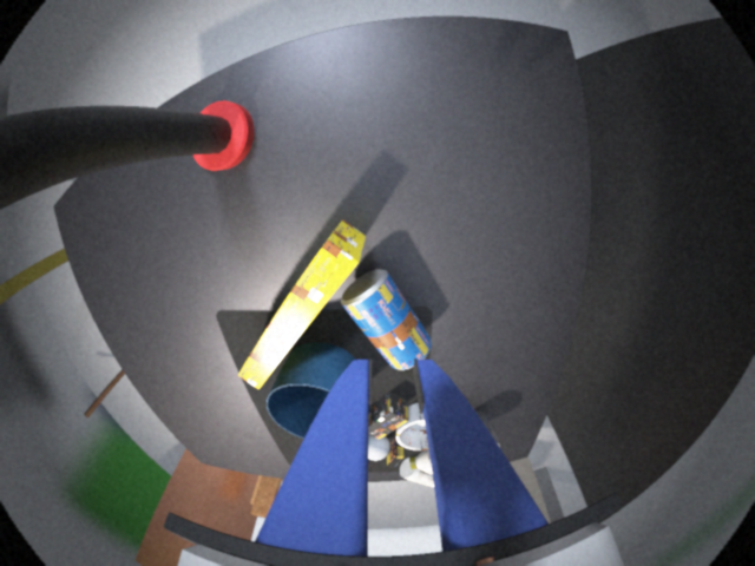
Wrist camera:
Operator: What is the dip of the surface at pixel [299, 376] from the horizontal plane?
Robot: around 90°
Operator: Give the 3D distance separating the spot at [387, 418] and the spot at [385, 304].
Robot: around 22.4 centimeters
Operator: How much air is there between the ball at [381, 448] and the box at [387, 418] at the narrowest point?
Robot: around 3.0 centimeters
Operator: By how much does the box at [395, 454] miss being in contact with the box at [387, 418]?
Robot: around 7.5 centimeters
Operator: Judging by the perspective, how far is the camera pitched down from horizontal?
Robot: around 65°
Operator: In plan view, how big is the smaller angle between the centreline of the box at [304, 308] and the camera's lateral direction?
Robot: around 52°
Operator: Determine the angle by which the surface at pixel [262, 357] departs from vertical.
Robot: around 90°
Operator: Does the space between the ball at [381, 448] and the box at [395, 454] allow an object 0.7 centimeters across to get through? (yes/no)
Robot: yes
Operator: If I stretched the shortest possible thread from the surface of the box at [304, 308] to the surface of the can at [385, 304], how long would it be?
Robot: around 1.9 centimeters
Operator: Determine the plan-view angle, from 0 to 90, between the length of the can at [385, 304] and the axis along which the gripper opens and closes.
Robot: around 57°
